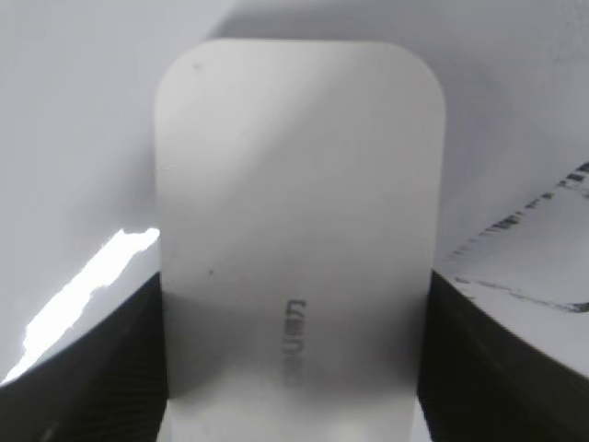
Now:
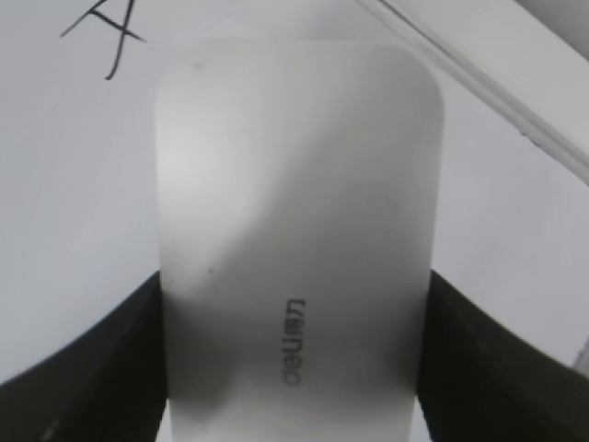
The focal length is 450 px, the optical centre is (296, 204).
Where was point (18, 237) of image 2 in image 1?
[84, 85]
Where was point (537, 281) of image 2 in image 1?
out of view
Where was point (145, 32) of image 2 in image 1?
out of view
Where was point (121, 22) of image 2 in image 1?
out of view
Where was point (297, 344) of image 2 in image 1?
moved
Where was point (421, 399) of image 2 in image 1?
on the gripper
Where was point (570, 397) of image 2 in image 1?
on the gripper
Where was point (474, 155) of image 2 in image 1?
out of view
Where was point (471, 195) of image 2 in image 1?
out of view
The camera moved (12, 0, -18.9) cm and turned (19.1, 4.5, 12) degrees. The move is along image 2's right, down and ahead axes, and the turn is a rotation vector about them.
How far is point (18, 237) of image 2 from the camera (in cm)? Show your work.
Match in image 1: (84, 85)
Lens distortion: small
Without the rotation = (84, 85) rotated by (-19.1, -4.5, -12) degrees = (38, 286)
Parallax in y = 286 - 237 = 49 px
Pixels from centre = 286 - 204 = 82 px
Depth = (focal length * move down - pixels from centre * move ahead) / parallax = (450 * 0 - 82 * (-18.9)) / 49 = (0 - (-1549.8)) / 49 = 1549.8 / 49 = 31.6 cm
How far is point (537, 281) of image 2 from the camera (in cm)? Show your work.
Match in image 1: out of view, so can't triangulate
Depth ≈ 35.2 cm
